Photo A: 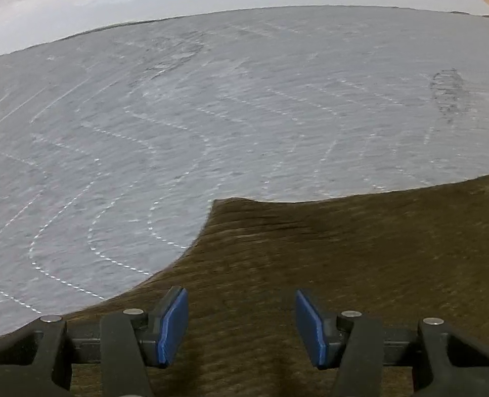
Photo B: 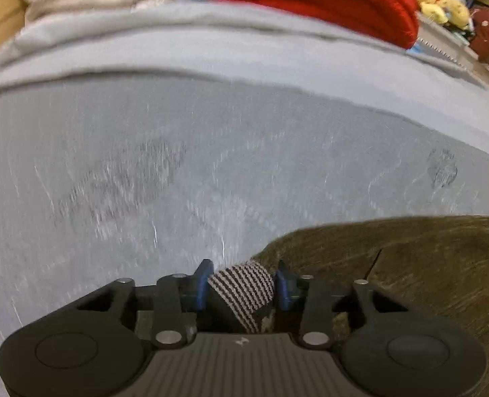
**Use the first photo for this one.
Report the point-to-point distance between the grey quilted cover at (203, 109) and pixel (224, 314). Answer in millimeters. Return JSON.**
{"value_mm": 226}

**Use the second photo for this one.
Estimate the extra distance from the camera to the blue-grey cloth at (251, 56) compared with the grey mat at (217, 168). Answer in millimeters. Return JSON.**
{"value_mm": 113}

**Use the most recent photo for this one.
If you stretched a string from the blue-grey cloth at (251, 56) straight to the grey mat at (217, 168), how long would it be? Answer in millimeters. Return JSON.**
{"value_mm": 234}

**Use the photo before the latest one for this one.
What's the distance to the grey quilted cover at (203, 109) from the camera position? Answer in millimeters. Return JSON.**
{"value_mm": 388}

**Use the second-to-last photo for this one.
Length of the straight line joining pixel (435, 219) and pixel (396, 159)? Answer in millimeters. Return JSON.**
{"value_mm": 95}

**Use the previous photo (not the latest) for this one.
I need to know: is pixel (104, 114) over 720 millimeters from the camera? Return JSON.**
{"value": false}

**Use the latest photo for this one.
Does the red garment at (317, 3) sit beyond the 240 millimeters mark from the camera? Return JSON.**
{"value": true}

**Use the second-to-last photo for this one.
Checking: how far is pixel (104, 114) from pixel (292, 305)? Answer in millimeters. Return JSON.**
{"value_mm": 269}

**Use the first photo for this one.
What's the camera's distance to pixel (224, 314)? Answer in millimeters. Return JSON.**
{"value_mm": 244}

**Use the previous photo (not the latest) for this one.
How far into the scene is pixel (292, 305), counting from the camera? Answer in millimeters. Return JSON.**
{"value_mm": 252}

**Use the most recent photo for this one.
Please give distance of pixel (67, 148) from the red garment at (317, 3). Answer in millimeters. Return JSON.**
{"value_mm": 604}

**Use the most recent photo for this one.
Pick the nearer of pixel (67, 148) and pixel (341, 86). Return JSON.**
{"value": "pixel (67, 148)"}

